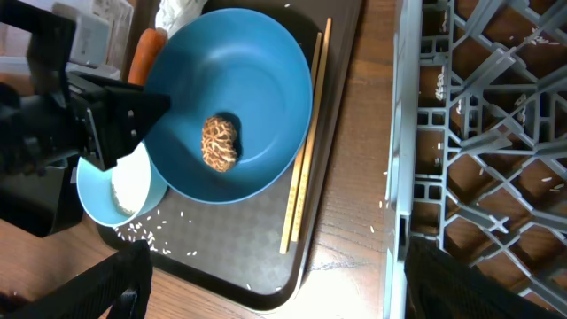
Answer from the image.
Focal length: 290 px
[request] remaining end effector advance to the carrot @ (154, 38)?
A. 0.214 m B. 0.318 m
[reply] B. 0.318 m
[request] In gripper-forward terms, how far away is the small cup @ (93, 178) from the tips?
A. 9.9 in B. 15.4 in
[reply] A. 9.9 in
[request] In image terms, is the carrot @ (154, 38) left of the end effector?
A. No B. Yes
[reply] B. Yes
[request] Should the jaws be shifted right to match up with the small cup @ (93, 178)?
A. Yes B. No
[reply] B. No
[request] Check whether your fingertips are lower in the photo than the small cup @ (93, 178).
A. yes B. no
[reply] A. yes
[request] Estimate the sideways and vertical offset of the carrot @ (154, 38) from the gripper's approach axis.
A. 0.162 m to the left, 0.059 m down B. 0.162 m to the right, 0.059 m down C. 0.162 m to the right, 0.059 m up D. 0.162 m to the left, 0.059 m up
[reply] D. 0.162 m to the left, 0.059 m up
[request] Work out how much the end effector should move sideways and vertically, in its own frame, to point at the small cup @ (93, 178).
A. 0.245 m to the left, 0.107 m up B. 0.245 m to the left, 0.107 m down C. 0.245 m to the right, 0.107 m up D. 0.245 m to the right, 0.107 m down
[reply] B. 0.245 m to the left, 0.107 m down
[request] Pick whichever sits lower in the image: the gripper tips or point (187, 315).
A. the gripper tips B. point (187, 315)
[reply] B. point (187, 315)
